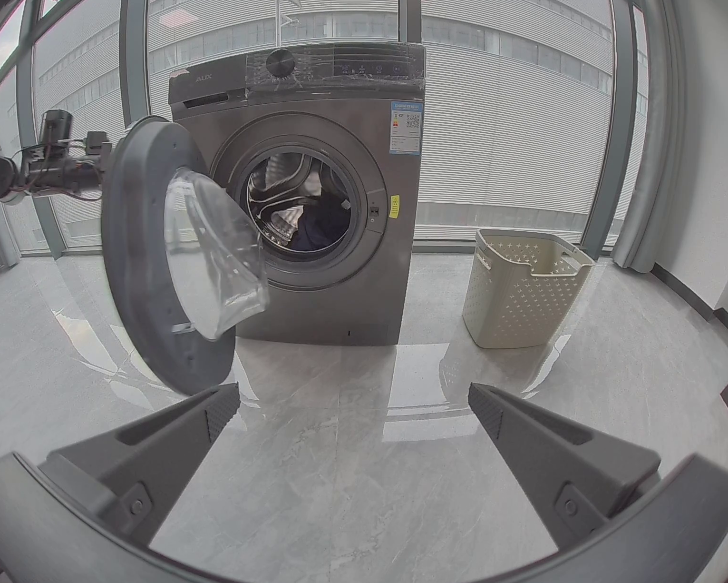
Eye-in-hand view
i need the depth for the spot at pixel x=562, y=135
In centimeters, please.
102.8 cm
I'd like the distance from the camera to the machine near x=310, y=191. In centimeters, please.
57.4 cm
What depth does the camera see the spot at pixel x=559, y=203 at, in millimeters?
1298 mm
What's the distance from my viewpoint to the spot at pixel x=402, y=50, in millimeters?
345 mm
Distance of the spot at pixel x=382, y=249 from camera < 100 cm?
yes
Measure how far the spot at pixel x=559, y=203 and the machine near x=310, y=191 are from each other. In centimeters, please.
161.8 cm
